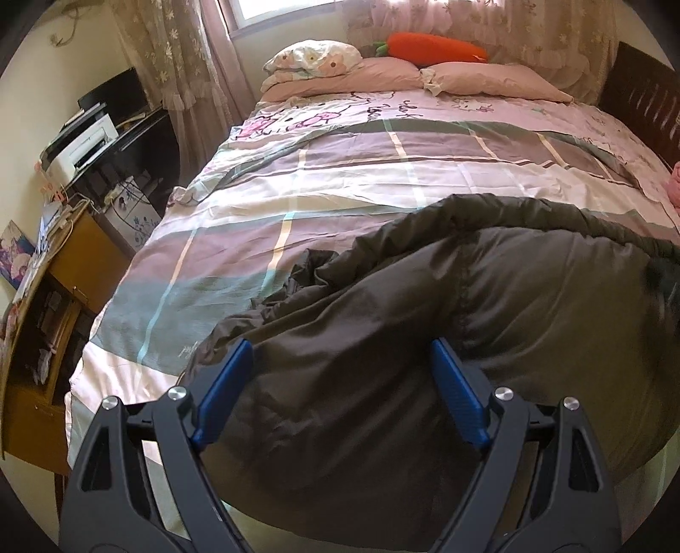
Is the surface at x=525, y=85 nearer than 16 in to the camera or not? True or false?
False.
Calculate the distance from the surface at x=143, y=197 to the surface at x=333, y=82.
Around 45.5 in.
Between the surface at x=432, y=55 and the surface at x=123, y=312, what's the distance?
Somewhere around 54.9 in.
Where along the depth axis is the surface at x=333, y=82, counting from the camera?
Looks like 31.9 in.
Which one is more distant from the lens: the surface at x=123, y=312 or the surface at x=143, y=197?
the surface at x=143, y=197
How far does the surface at x=266, y=109 lie from the point of view of this shot?
Close to 33.7 in.
Tell me the distance from the viewpoint to the surface at x=432, y=55.
31.8 in or so.
What depth would a depth sensor at the camera report for the surface at x=369, y=209?
Close to 15.1 in.
